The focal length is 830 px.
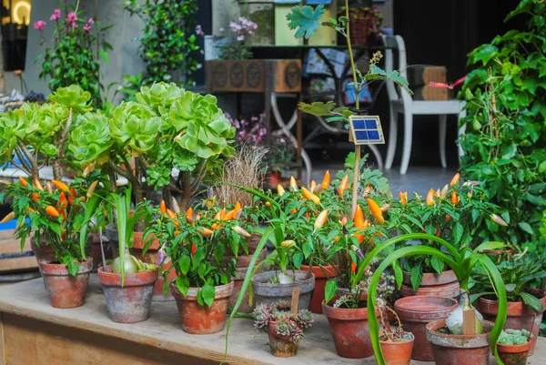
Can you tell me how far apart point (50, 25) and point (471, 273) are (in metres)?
4.99

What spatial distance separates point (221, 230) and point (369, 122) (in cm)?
58

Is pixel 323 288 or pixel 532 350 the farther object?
pixel 323 288

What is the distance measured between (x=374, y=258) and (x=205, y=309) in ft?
1.90

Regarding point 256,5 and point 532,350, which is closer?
point 532,350

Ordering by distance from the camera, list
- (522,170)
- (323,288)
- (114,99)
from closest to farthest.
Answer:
(323,288)
(522,170)
(114,99)

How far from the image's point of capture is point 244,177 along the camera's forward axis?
139 inches

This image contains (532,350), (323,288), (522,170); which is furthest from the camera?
(522,170)

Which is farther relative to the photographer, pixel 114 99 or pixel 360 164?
pixel 114 99

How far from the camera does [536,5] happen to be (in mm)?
3742

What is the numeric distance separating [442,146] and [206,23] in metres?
2.47

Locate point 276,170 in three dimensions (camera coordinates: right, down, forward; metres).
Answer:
(0.02, -0.08, 5.93)

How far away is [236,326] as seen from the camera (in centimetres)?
279

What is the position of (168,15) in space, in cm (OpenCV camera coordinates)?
(-76, -122, 607)

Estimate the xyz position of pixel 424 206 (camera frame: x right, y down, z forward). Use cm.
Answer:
(50, 8, 274)

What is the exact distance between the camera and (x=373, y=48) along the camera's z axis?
276 inches

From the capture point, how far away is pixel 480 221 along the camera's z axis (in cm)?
348

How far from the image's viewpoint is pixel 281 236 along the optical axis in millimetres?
2594

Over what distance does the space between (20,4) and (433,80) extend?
459cm

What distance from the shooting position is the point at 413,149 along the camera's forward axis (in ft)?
29.5

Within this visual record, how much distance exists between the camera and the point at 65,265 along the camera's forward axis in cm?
301

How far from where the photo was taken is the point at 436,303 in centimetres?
249

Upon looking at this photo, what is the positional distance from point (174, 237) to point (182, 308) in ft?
0.77
